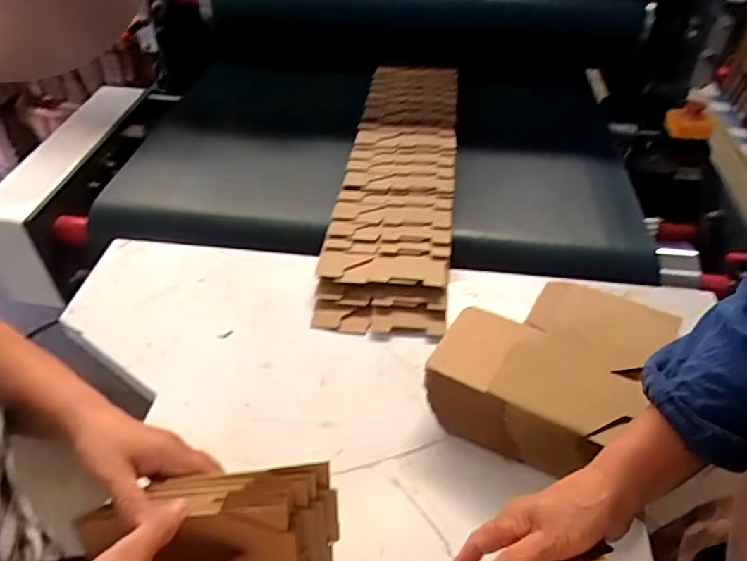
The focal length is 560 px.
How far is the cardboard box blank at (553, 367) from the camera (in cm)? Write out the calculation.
Edge pixels: (447, 330), (642, 411)
True span ≈ 26.8 cm
Apparent span = √((642 - 447)² + (411 - 330)²) = 211 px
Depth = focal length × true span / apparent span = 560 × 26.8 / 211 = 71.1 cm
